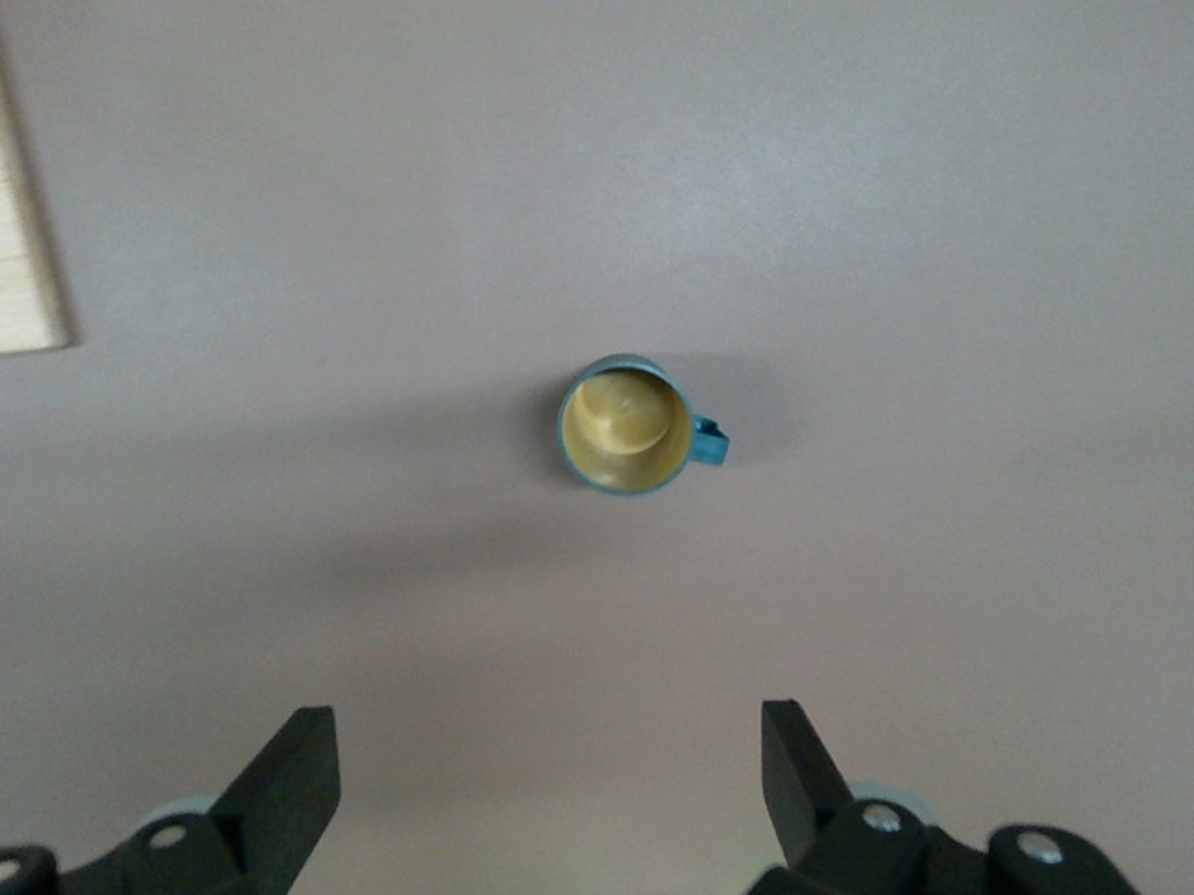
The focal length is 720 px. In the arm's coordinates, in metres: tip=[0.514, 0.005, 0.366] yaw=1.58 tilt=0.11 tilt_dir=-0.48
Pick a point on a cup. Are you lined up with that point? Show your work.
Cup: pixel (633, 426)
Going straight down, the gripper lands at: (607, 424)
Error right in the picture ≈ 0.019 m
Error up in the picture ≈ -0.001 m
Picture right, in the arm's axes = (cos(yaw), sin(yaw)) = (cos(1.58), sin(1.58)) = (-0.009, 1.000)
Picture up, in the arm's axes = (-sin(yaw), cos(yaw)) = (-1.000, -0.009)
Move = error right · picture right + error up · picture up = 0.019 · (-0.009, 1.000) + (-0.001) · (-1.000, -0.009) = (0.001, 0.019) m
Goal = tip + move = (0.514, 0.005) + (0.001, 0.019) = (0.515, 0.024) m
Distance to move = √(0.001² + 0.019²) = 0.019 m
Lined up (within 0.02 m)? 0.019 < 0.02, so yes
